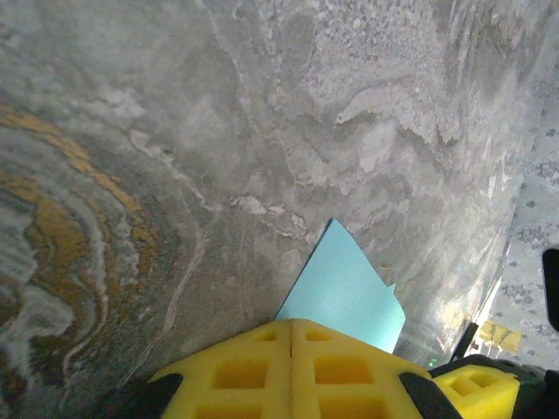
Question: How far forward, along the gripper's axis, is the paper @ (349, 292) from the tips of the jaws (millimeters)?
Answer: 30 mm or so.

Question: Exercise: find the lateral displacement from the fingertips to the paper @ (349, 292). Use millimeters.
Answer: Roughly 22 mm to the right.

